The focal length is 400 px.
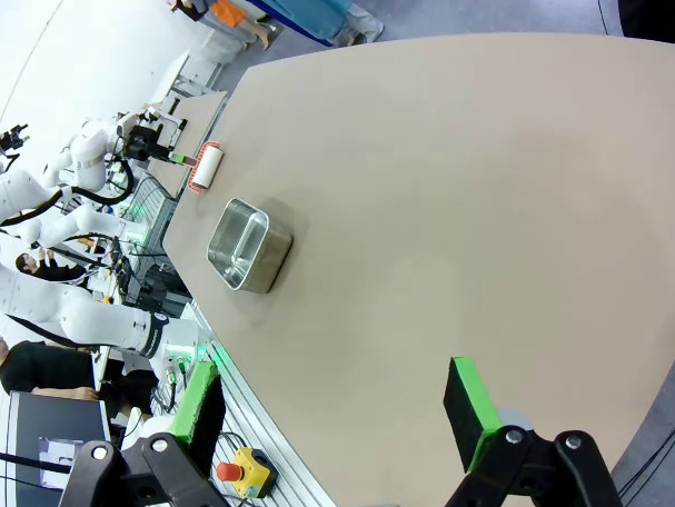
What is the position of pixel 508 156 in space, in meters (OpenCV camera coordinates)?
(0.179, -0.103, 0.391)

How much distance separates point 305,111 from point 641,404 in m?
0.714

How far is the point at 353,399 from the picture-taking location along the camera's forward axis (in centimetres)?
43.4

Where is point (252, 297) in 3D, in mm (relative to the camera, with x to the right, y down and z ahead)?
(-141, 72, 659)

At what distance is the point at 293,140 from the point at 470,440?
0.703 metres

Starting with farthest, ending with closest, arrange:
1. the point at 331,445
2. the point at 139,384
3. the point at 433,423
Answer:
the point at 139,384
the point at 331,445
the point at 433,423

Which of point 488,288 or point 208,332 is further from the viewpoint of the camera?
point 208,332

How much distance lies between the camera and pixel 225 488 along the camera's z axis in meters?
0.777

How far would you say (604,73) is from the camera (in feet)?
1.073

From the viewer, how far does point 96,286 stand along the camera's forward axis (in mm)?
2395

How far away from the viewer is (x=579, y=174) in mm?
326

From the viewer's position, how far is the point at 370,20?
89.25 inches

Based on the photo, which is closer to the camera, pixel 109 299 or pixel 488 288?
pixel 488 288

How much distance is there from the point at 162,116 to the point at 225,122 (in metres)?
1.482

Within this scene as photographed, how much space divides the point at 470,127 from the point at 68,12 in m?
5.598

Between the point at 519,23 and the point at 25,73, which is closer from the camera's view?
the point at 519,23

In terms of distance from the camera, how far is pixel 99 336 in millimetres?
873

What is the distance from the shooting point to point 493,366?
1.092 ft

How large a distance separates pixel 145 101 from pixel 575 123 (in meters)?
5.478

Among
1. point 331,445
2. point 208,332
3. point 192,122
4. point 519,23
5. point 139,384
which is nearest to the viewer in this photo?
point 331,445

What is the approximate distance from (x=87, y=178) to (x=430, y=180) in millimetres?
941

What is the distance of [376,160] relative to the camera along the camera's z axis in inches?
21.47

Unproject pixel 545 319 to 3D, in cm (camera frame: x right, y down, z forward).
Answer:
(17.8, 5.6, 31.2)
